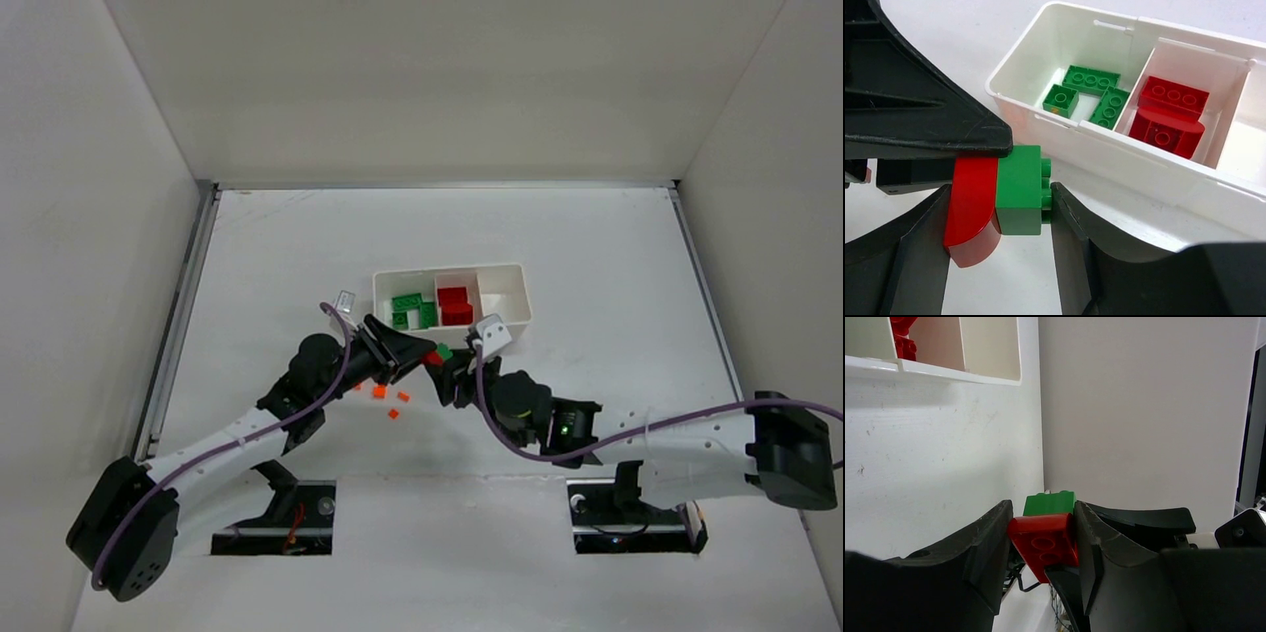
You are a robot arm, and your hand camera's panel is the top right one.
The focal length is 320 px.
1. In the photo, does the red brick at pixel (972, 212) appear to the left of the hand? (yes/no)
yes
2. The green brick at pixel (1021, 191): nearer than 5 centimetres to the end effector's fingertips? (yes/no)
yes
